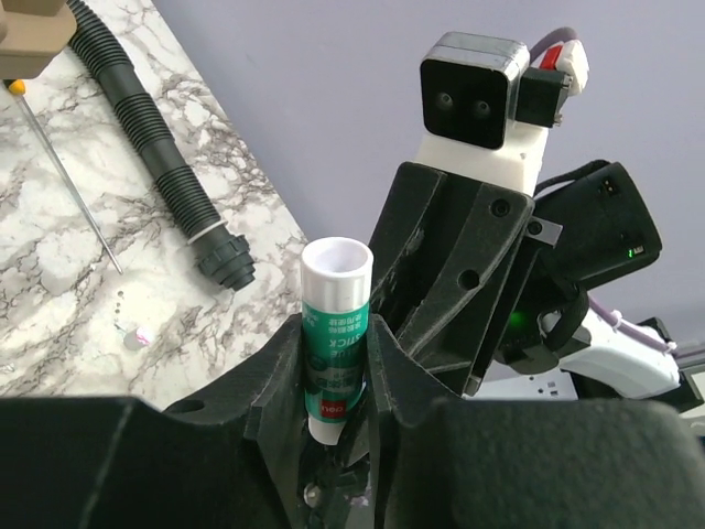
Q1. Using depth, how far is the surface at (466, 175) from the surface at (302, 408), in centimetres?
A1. roughly 13.1cm

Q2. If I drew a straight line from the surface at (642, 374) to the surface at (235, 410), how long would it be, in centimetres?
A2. Roughly 43.9cm.

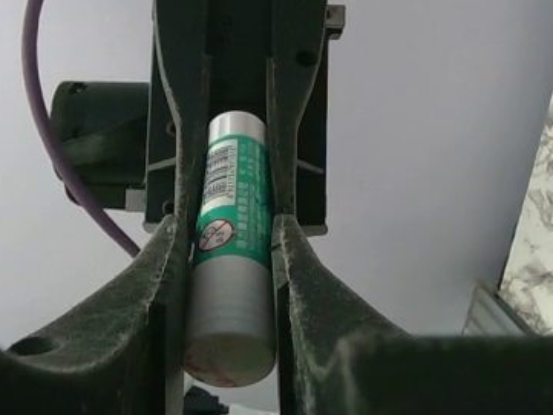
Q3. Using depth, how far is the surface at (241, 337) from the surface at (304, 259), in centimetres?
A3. roughly 1.9cm

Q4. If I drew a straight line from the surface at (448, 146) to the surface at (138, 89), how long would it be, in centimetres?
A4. Roughly 53.2cm.

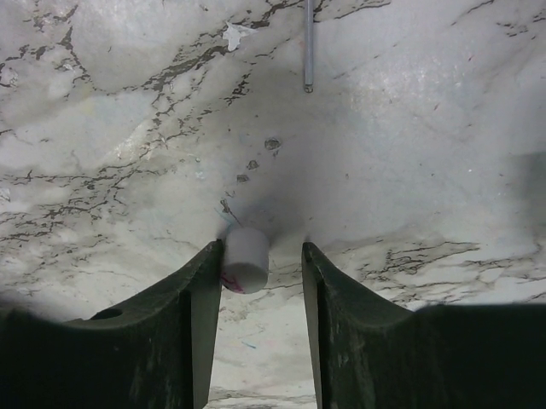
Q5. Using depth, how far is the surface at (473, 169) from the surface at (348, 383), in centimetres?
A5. roughly 9.7cm

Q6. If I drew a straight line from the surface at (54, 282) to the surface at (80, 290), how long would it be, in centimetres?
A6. Roughly 1.4cm.

